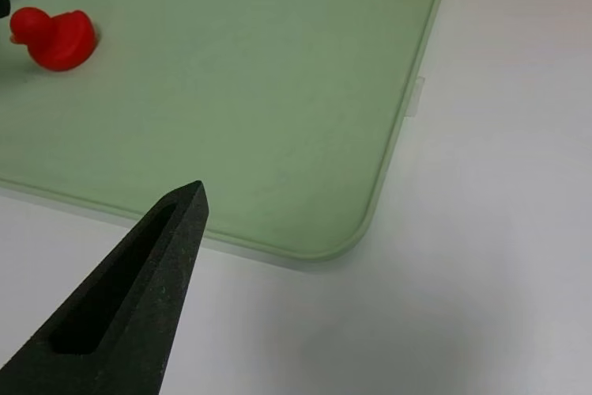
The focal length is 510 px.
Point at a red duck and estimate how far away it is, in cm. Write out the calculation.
Location: (58, 36)
Edge pixels: (50, 69), (54, 17)
Span in pixels = √((54 − 50)² + (69 − 17)²) = 52 px
Physical span ≈ 3.7 cm
Depth = focal length × physical span ÷ span in pixels = 510 × 3.7 ÷ 52 = 36.3 cm
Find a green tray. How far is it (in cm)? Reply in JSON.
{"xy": [238, 92], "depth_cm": 34.2}
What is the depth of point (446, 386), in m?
0.247
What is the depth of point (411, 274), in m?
0.274
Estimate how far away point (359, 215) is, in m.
0.291
